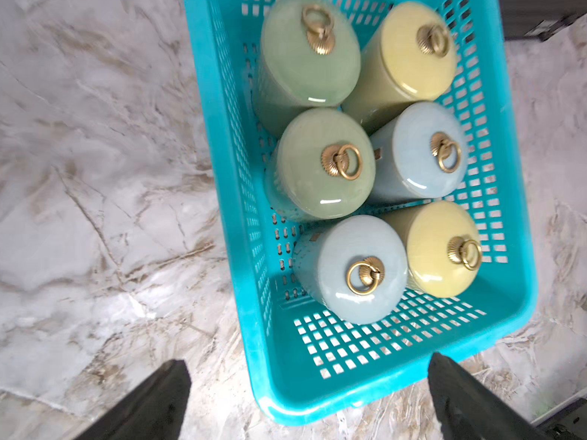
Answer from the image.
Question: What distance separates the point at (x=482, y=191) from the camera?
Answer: It's about 233mm away.

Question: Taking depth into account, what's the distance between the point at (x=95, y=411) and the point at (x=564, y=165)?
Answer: Looks like 685mm.

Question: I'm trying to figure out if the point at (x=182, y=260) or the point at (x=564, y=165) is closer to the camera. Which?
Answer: The point at (x=182, y=260) sits closer.

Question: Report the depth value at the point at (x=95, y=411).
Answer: Depth: 220mm.

